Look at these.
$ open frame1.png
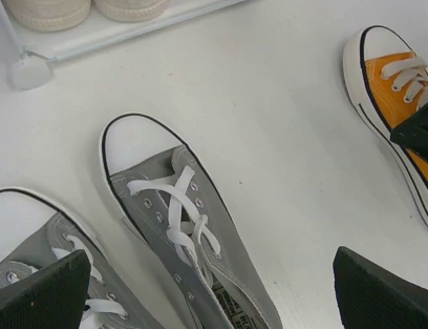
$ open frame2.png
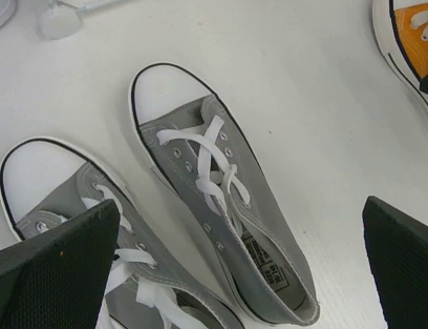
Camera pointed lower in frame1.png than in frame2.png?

No.

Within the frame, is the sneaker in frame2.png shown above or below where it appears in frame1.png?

Above.

